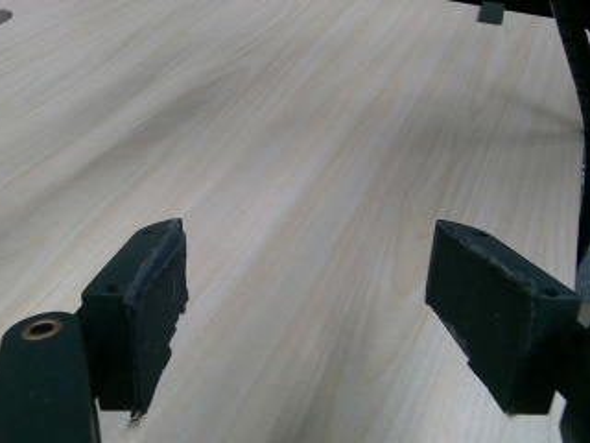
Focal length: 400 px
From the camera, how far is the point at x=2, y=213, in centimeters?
21 centimeters

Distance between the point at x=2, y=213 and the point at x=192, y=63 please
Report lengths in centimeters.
18 centimeters

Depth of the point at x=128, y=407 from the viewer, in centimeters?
7 centimeters

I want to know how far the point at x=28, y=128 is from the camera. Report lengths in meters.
0.26 meters

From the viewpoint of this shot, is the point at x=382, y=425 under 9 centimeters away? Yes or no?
no

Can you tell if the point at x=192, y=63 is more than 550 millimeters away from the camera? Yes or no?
no

